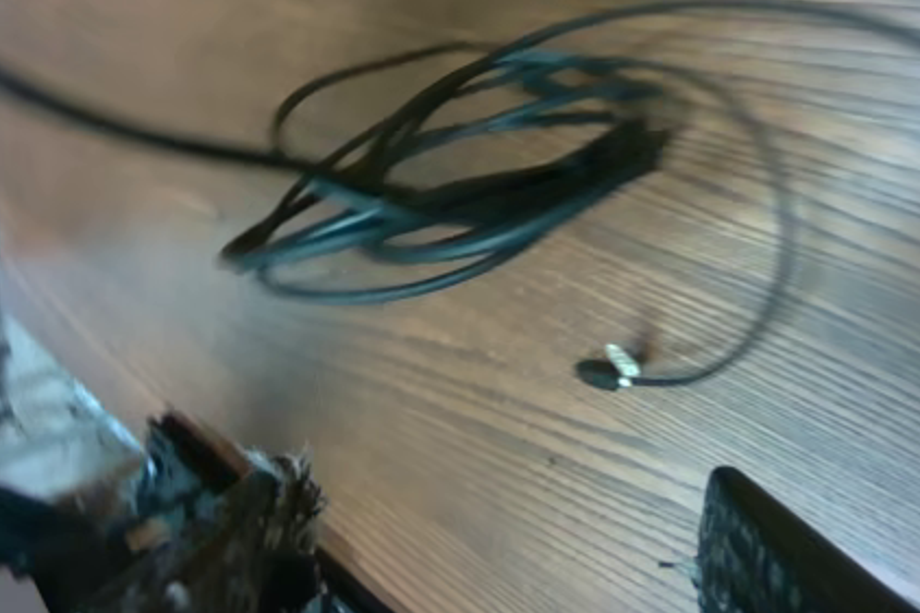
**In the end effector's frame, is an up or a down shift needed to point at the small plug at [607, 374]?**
down

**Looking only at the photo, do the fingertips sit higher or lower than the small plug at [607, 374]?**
lower

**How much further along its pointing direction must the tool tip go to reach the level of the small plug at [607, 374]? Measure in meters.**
0.212 meters

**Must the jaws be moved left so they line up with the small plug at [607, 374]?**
no

